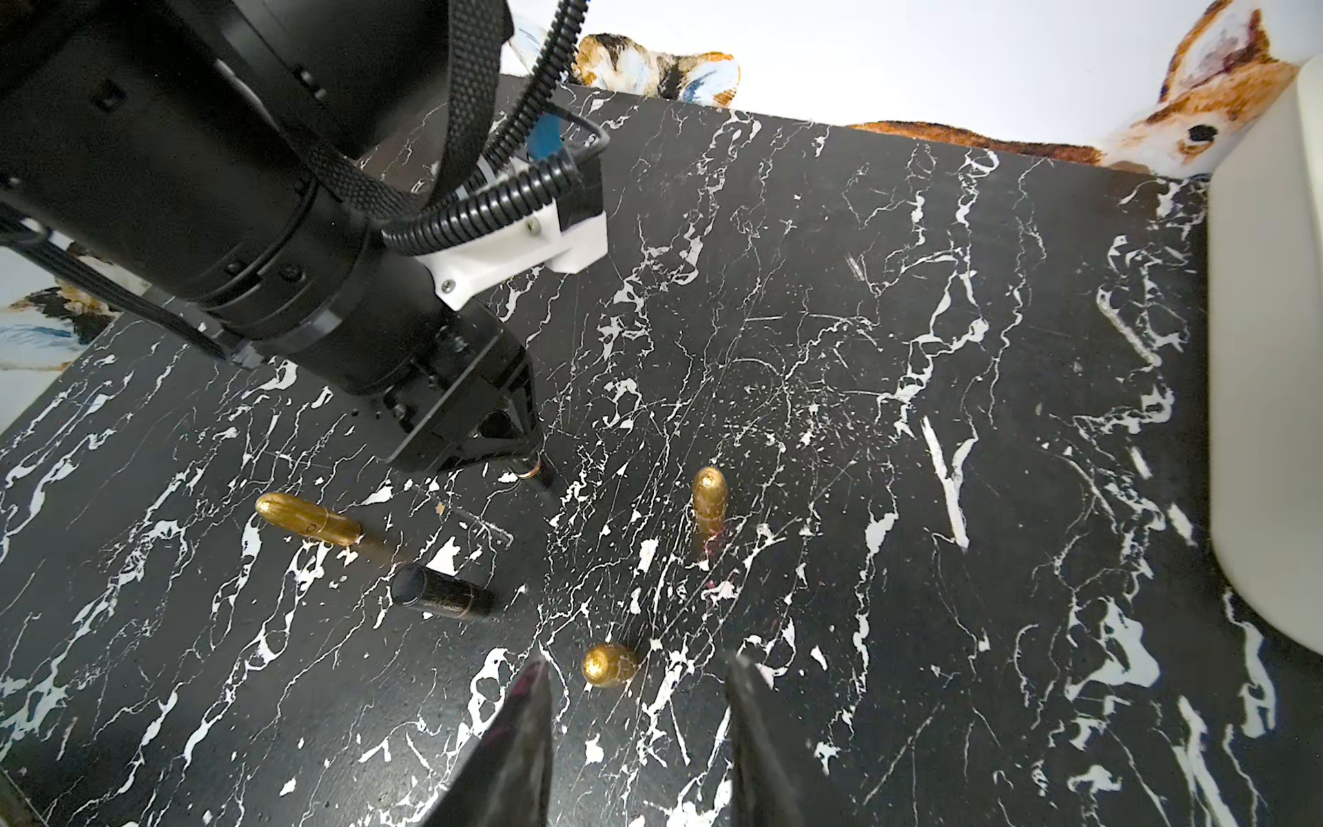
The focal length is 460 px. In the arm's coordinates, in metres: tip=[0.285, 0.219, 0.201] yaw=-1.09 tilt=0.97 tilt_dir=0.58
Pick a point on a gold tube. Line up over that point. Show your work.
Gold tube: pixel (282, 509)
Where the gripper would land: (691, 686)
Error right in the image ≈ -0.234 m
Error up in the image ≈ 0.083 m
Image right, in the arm's axes = (cos(yaw), sin(yaw)) = (cos(-1.09), sin(-1.09)) = (0.462, -0.887)
Image up, in the arm's axes = (-sin(yaw), cos(yaw)) = (0.887, 0.462)
Move = error right · image right + error up · image up = -0.234 · (0.462, -0.887) + 0.083 · (0.887, 0.462) = (-0.034, 0.246) m
Target = tip + move = (0.285, 0.219) + (-0.034, 0.246) = (0.251, 0.465) m
Length of the move = √((-0.034)² + 0.246²) = 0.248 m
Lined up to begin with (within 0.02 m)? 0.248 ≥ 0.02, so no
